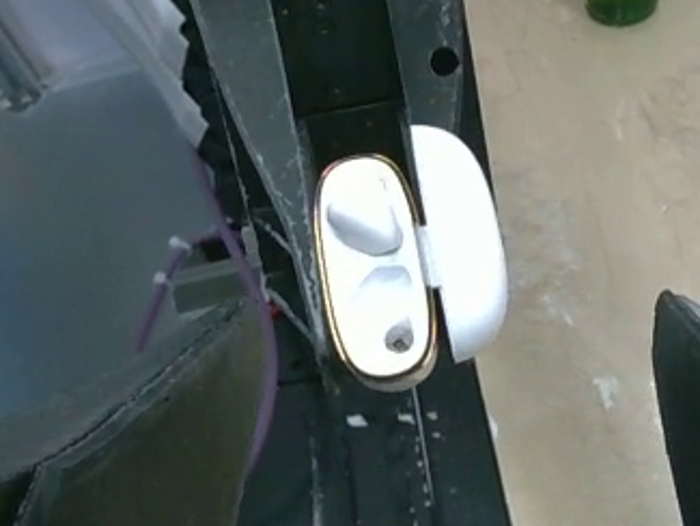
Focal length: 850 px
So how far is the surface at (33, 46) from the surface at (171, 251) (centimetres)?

28

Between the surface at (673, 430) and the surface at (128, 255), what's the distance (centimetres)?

55

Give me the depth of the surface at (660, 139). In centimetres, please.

57

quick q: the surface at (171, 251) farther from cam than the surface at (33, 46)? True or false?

False.

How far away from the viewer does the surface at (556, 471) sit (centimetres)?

45

